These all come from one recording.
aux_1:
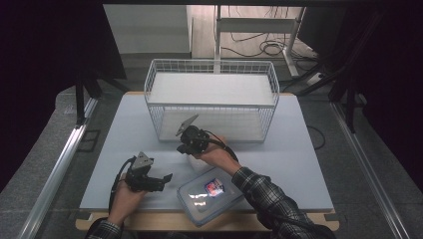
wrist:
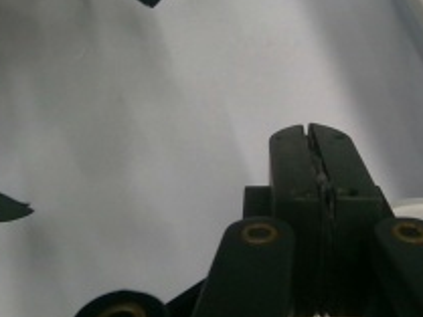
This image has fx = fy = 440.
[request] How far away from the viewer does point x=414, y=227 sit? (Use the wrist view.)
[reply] 2.8 inches
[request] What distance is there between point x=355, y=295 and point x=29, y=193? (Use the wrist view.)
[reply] 5.7 inches
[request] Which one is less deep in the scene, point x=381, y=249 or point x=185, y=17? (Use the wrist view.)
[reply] point x=381, y=249
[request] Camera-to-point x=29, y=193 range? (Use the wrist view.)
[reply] 7.2 inches
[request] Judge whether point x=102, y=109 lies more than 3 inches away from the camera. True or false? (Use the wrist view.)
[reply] true
